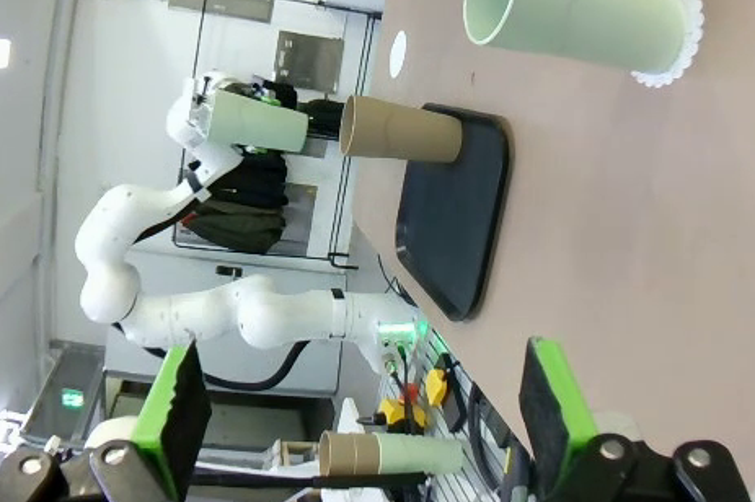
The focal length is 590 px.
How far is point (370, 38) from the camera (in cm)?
451.2
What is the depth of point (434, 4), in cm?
97.9
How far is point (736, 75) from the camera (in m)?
0.341
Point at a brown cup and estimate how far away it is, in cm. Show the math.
Position in the image: (380, 129)
Edge pixels: (398, 158), (403, 107)
Apparent size = sqrt((403 - 398)^2 + (158 - 107)^2) = 51 px
Actual size ≈ 7.0 cm
Depth = focal length * actual size / apparent size = 590 * 7.0 / 51 = 81.0 cm
